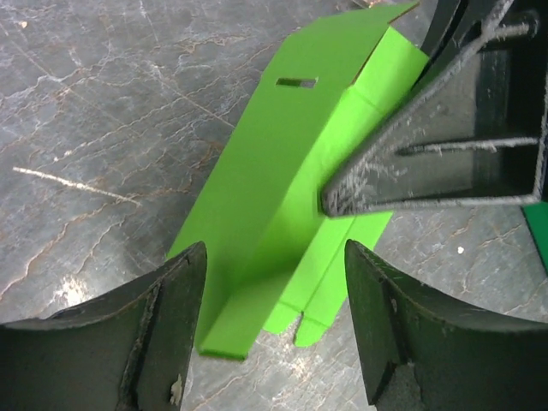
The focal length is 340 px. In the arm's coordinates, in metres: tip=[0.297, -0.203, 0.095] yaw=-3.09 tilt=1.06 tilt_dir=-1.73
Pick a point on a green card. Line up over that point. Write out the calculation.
Green card: at (339, 73)
Going straight down, the gripper lands at: (273, 250)
Gap right in the image ≈ 0.019 m
Gap up in the image ≈ 0.073 m
Image right, in the arm's axes = (cos(yaw), sin(yaw)) = (cos(-3.09), sin(-3.09)) = (-0.999, -0.052)
Image up, in the arm's axes = (-sin(yaw), cos(yaw)) = (0.052, -0.999)
Move = gap right × image right + gap up × image up = 0.019 × (-0.999, -0.052) + 0.073 × (0.052, -0.999) = (-0.015, -0.074) m
Goal = tip + move = (0.297, -0.203) + (-0.015, -0.074) = (0.282, -0.277) m
Length of the move = √((-0.015)² + (-0.074)²) = 0.076 m
Lined up before the move (within 0.02 m)? 0.076 ≥ 0.02, so no
